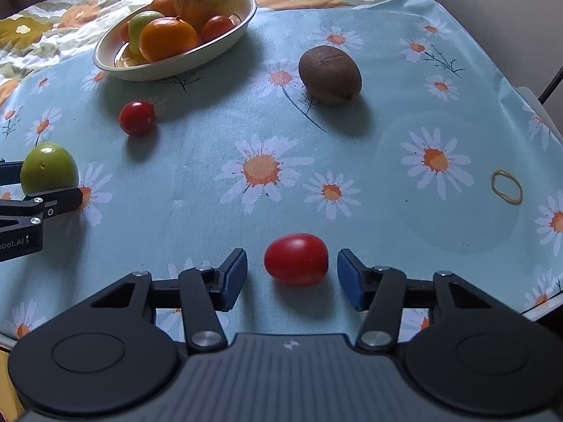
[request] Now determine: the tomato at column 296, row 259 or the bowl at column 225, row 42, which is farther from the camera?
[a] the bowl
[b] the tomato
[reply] [a] the bowl
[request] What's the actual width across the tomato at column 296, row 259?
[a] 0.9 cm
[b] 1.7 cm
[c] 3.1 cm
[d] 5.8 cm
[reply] [c] 3.1 cm
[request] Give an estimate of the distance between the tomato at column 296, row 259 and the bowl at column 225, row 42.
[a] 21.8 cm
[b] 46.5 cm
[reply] [a] 21.8 cm
